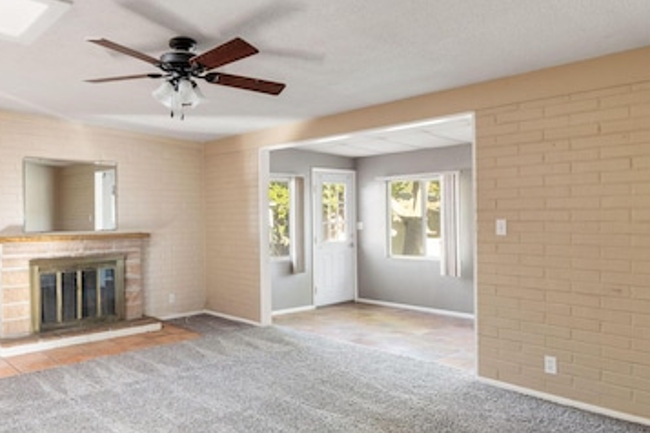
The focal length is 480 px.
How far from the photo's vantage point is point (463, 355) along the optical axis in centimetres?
502

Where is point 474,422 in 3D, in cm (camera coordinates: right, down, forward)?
(94, 137, 337)

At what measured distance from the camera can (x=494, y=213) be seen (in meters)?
4.20

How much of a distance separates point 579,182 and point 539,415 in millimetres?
1650

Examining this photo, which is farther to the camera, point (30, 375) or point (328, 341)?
point (328, 341)

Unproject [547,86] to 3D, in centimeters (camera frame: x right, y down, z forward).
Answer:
(157, -96, 394)

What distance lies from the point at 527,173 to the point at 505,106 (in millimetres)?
569

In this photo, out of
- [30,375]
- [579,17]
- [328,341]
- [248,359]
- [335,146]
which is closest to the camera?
[579,17]

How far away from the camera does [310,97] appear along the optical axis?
14.8 feet

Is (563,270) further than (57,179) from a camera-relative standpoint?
No

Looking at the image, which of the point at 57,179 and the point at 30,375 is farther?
the point at 57,179

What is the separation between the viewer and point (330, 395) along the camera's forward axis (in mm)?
3690

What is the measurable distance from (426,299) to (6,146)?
5952mm

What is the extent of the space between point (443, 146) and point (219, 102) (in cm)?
381

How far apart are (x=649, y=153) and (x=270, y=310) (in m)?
4.08

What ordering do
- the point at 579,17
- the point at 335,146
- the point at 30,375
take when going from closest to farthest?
the point at 579,17 < the point at 30,375 < the point at 335,146

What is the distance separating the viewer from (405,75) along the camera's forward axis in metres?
3.99

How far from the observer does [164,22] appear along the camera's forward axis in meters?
2.65

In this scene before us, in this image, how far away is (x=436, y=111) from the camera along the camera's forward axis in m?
4.50

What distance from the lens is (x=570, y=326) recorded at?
384 centimetres

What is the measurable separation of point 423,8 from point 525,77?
160 cm

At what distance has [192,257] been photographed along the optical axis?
6541 mm

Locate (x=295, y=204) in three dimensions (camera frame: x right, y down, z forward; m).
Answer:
(-0.51, -0.17, 7.25)
